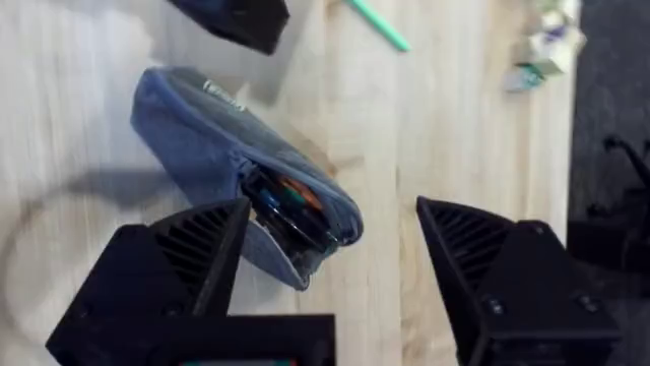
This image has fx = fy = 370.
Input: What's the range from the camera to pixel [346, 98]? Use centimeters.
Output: 41.2 cm
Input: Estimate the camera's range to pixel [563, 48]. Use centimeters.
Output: 46.0 cm
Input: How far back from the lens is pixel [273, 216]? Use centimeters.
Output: 34.9 cm
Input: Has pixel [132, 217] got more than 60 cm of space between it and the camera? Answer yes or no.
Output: No
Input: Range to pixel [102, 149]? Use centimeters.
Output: 32.3 cm
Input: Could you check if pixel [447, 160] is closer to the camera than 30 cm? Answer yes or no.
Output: No
